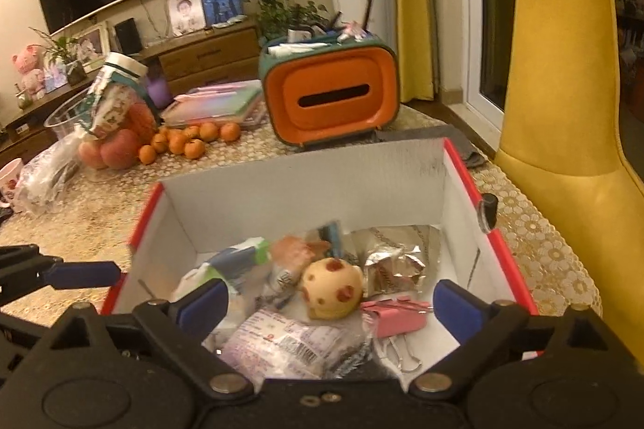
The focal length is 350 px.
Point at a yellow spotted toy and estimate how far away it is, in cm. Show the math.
Position in the image: (333, 288)
Opposite edges: (302, 296), (363, 280)
Size in pixels = sqrt((363 - 302)^2 + (296 - 280)^2) = 63 px
Actual size ≈ 5.0 cm
Distance = focal length * actual size / size in pixels = 350 * 5.0 / 63 = 27.8 cm
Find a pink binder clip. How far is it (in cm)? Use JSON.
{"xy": [398, 317], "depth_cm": 26.2}
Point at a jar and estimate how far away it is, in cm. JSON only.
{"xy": [116, 93], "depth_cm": 52.1}
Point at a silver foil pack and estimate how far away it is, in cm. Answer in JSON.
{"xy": [394, 261], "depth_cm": 29.1}
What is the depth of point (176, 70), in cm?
153.3
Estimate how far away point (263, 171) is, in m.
0.318
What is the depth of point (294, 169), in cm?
31.8
